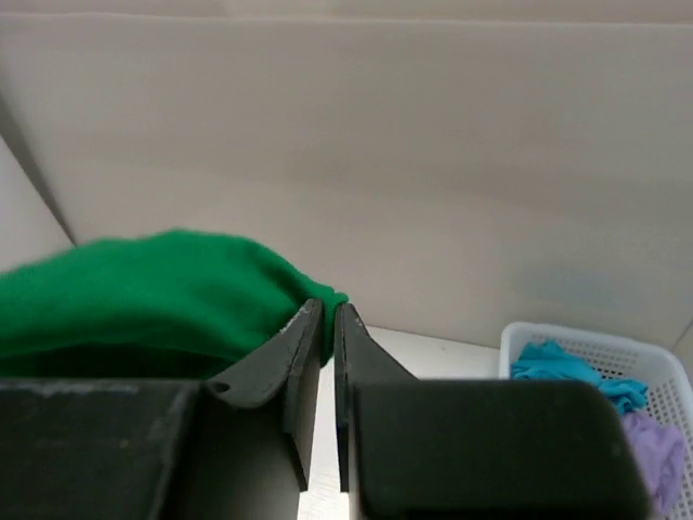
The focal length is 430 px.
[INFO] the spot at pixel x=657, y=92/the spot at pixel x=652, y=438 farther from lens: the spot at pixel x=652, y=438
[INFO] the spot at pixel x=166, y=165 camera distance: 70 centimeters
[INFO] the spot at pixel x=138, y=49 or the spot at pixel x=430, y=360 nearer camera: the spot at pixel x=138, y=49
